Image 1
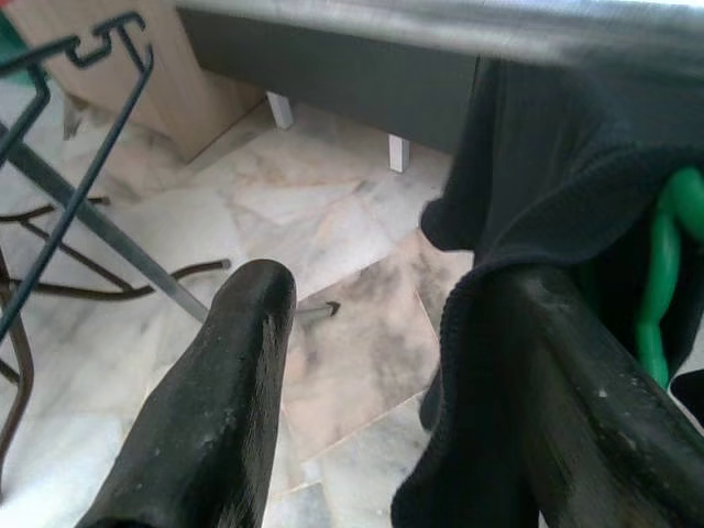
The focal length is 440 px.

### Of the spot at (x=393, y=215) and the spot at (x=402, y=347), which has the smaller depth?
spot at (x=402, y=347)

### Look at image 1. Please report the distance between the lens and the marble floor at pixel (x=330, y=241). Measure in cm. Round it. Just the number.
100

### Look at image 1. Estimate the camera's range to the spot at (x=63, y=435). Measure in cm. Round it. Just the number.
79

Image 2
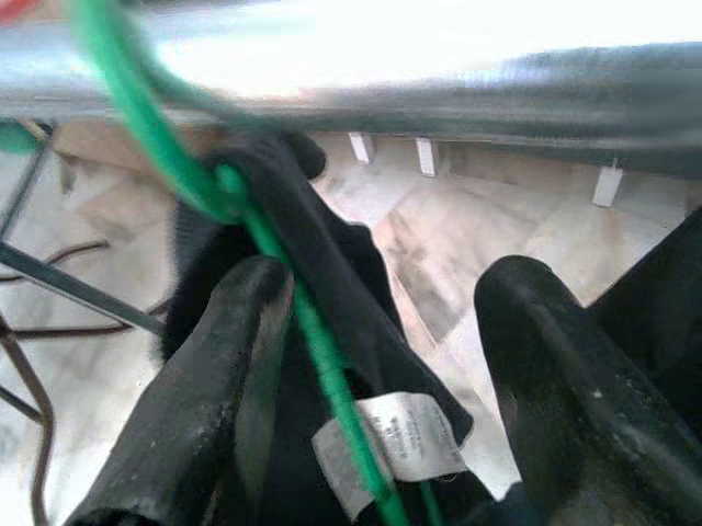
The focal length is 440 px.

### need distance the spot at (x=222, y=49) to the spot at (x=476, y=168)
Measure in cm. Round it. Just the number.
100

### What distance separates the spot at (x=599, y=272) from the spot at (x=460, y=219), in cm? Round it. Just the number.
29

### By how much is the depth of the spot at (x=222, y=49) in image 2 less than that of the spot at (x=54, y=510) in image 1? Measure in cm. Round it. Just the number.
65

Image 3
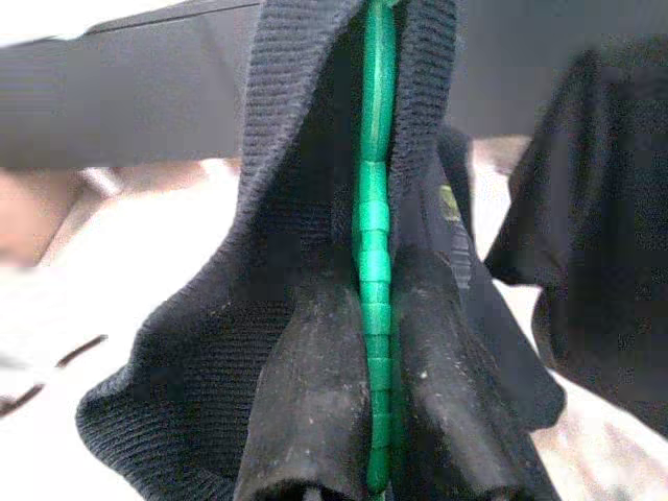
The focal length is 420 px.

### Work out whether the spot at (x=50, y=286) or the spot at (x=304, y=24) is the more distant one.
spot at (x=50, y=286)

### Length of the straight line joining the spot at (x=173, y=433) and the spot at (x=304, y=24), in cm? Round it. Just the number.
9

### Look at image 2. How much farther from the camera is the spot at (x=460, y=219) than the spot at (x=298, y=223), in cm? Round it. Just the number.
84

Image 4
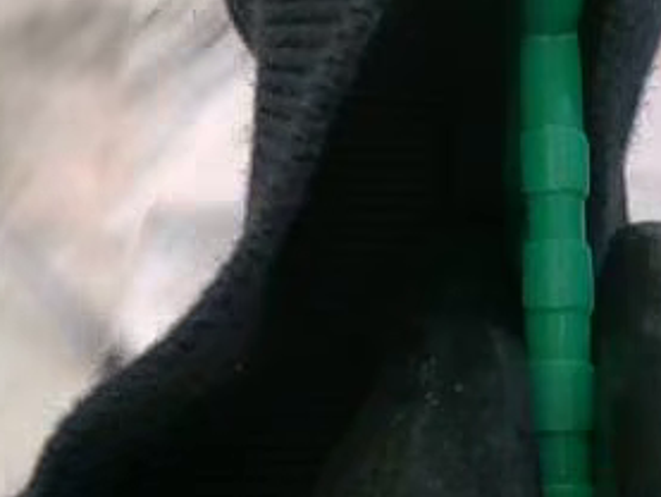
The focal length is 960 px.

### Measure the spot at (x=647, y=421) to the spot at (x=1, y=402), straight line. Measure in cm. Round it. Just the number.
90

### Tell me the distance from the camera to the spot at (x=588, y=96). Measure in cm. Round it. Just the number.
7

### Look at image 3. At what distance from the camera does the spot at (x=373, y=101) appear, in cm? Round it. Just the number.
7

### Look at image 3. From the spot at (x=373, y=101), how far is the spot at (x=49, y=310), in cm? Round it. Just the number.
117

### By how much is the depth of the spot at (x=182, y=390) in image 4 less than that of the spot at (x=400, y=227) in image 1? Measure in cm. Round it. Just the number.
94

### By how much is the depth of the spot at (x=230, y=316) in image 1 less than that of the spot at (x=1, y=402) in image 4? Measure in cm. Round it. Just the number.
83

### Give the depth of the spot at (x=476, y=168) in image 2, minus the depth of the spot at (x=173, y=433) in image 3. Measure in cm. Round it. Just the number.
92

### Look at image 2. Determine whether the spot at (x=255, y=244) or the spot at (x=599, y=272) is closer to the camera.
spot at (x=255, y=244)

